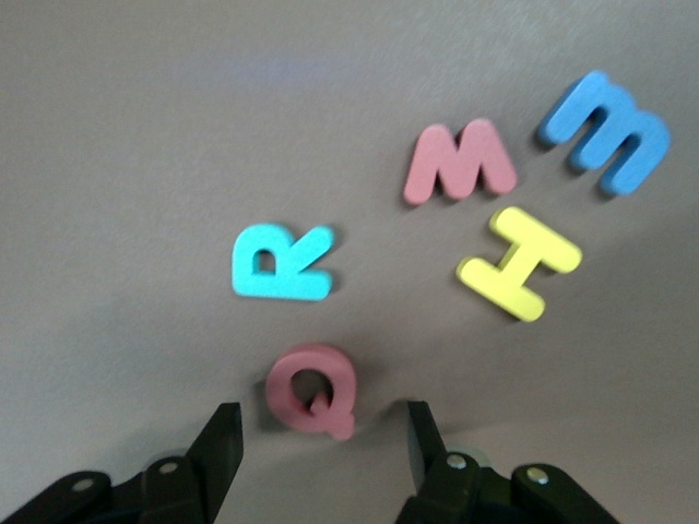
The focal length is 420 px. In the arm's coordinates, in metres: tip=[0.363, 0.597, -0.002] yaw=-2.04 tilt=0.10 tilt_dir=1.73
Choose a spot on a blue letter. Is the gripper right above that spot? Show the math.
Blue letter: at (595, 98)
Going straight down, the gripper lands at: (323, 417)
Offset right in the picture: about 0.090 m
Offset up in the picture: about 0.114 m
Picture right, in the arm's axes = (cos(yaw), sin(yaw)) = (cos(-2.04), sin(-2.04)) = (-0.452, -0.892)
Picture up, in the arm's axes = (-sin(yaw), cos(yaw)) = (0.892, -0.452)
Move = offset right * picture right + offset up * picture up = 0.090 * (-0.452, -0.892) + 0.114 * (0.892, -0.452) = (0.061, -0.132) m
Target = tip + move = (0.363, 0.597) + (0.061, -0.132) = (0.424, 0.465) m
Length of the move = sqrt(0.061^2 + (-0.132)^2) = 0.145 m
Lined up (within 0.02 m)? 0.145 >= 0.02, so no
